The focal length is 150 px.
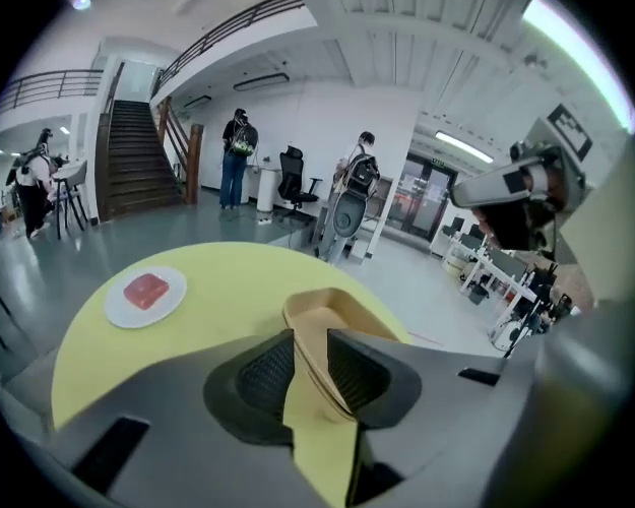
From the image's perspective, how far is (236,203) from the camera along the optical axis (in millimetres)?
2271

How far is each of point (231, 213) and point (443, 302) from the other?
336.1cm

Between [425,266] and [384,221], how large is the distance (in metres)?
1.642

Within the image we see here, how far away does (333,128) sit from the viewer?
6.716 feet

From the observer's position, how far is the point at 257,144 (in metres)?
2.530

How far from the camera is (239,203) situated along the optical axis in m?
2.328

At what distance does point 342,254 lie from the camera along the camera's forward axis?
95.33 inches

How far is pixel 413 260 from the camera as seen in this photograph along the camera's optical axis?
3065mm

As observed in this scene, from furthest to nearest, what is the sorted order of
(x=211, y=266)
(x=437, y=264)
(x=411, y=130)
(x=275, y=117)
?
(x=437, y=264), (x=275, y=117), (x=411, y=130), (x=211, y=266)

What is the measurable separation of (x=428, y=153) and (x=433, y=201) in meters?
1.399

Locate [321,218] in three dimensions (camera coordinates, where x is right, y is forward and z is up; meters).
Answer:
(0.065, 2.367, 0.554)

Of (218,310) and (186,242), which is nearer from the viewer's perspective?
(218,310)

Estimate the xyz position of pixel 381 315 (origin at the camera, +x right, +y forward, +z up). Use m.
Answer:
(0.140, 0.306, -0.134)

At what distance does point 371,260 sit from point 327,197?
1.283m

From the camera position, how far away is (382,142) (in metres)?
1.915

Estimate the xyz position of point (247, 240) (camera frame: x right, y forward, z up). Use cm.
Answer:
(-68.8, 141.3, 13.5)

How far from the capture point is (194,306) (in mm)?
193

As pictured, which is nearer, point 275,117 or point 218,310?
point 218,310

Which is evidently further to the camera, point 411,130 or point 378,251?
point 378,251

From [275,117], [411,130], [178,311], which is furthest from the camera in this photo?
[275,117]

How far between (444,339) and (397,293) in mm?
774

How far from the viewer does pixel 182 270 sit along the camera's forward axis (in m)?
0.245

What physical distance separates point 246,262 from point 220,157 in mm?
4082
